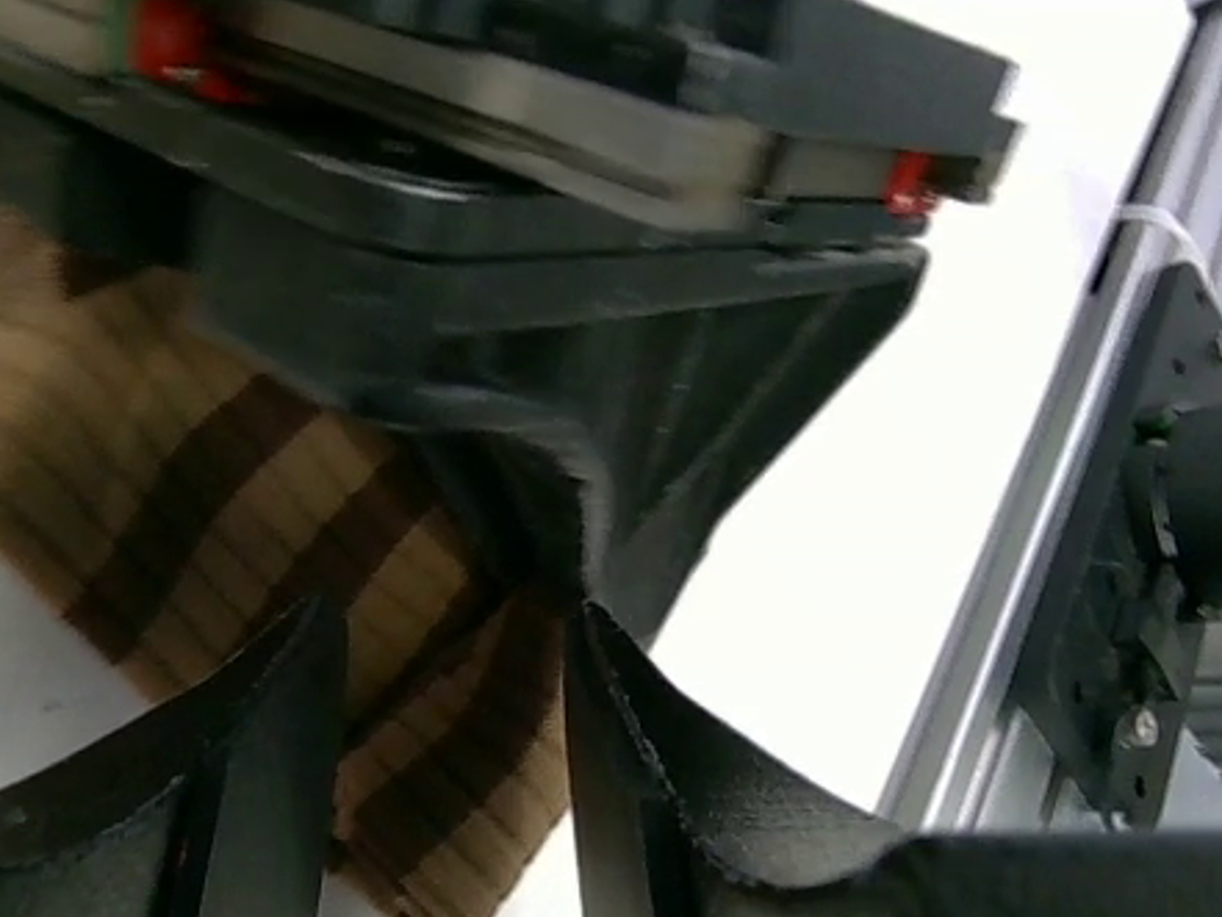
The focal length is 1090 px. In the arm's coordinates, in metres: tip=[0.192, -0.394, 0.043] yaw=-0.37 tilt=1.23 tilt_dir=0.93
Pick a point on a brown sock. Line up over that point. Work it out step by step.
Brown sock: at (250, 541)
Spot straight below the gripper: (366, 635)
Offset right in the image ≈ -0.020 m
Offset up in the image ≈ 0.013 m
Image right, in the arm's axes = (cos(yaw), sin(yaw)) = (cos(-0.37), sin(-0.37)) = (0.932, -0.362)
Image up, in the arm's axes = (-sin(yaw), cos(yaw)) = (0.362, 0.932)
Move = offset right * image right + offset up * image up = -0.020 * (0.932, -0.362) + 0.013 * (0.362, 0.932) = (-0.014, 0.019) m
New position = tip + move = (0.192, -0.394) + (-0.014, 0.019) = (0.178, -0.375) m
Distance to move = sqrt((-0.014)^2 + 0.019^2) = 0.024 m
Already lined up (within 0.02 m)? 0.024 >= 0.02, so no
